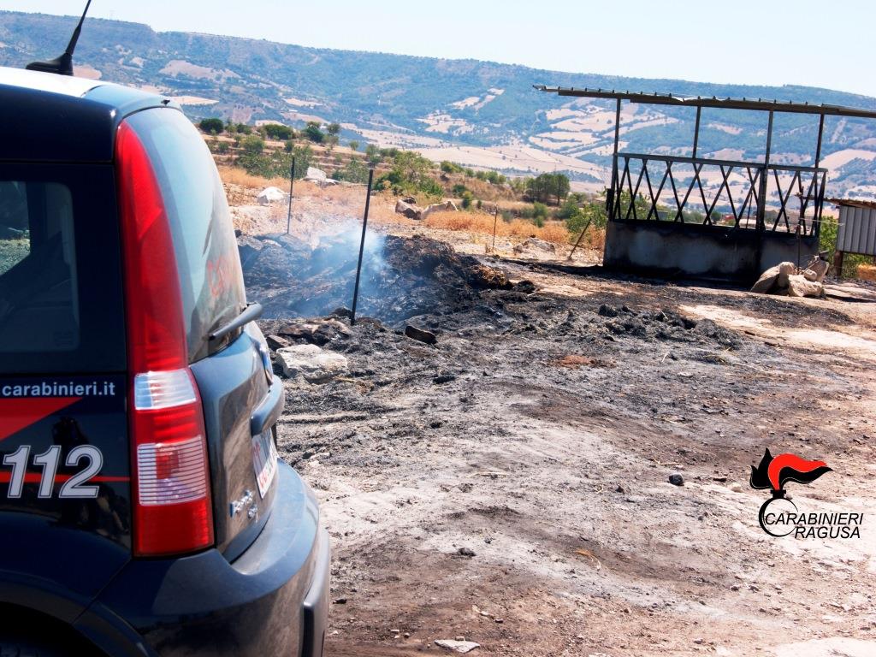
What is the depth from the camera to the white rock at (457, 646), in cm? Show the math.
Opposite edges: (434, 643), (479, 645)
Real span across the view ~ 19.4 cm
Span in the image = sqrt((479 - 434)**2 + (645 - 643)**2) = 45 px
Focal length ~ 950 px
Depth = focal length * real span / span in the image = 950 * 19.4 / 45 = 409.6 cm
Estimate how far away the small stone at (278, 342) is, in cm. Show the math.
Opposite edges: (266, 342), (290, 342)
Real span across the view ~ 23.8 cm
Span in the image = 290 - 266 = 24 px
Depth = focal length * real span / span in the image = 950 * 23.8 / 24 = 942.1 cm
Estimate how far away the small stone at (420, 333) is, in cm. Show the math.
Opposite edges: (404, 330), (436, 340)
Real span across the view ~ 39.8 cm
Span in the image = sqrt((436 - 404)**2 + (340 - 330)**2) = 34 px
Depth = focal length * real span / span in the image = 950 * 39.8 / 34 = 1112.1 cm
